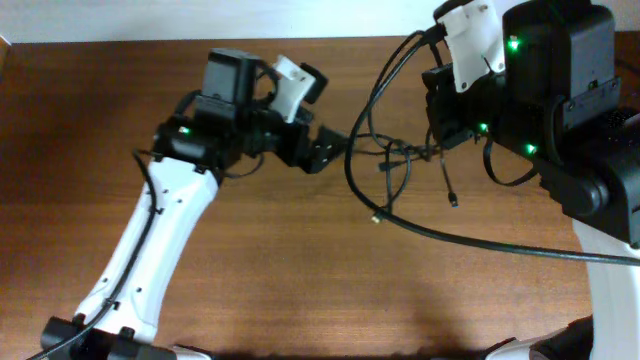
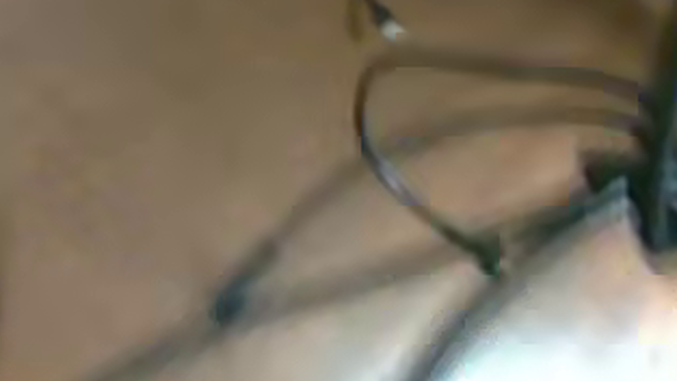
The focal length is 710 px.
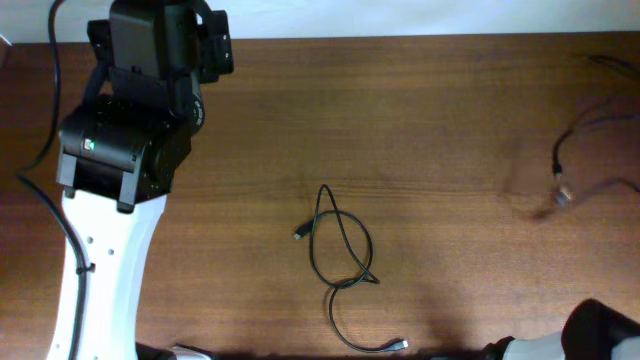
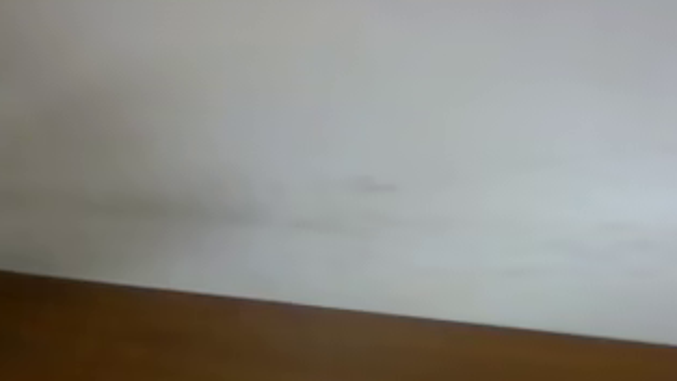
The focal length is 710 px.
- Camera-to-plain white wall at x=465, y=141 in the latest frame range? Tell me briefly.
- Its depth is about 51 centimetres.
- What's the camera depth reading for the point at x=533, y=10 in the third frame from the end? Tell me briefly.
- Maybe 73 centimetres.
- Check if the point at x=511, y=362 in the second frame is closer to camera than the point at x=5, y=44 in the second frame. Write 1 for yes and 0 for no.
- 0
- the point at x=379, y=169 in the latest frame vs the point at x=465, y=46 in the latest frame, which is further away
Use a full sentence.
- The point at x=379, y=169 in the latest frame is the farther one.
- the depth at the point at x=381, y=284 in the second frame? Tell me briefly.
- 48 centimetres from the camera.
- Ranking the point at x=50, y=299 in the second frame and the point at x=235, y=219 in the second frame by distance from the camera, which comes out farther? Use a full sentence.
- The point at x=235, y=219 in the second frame is the more distant one.
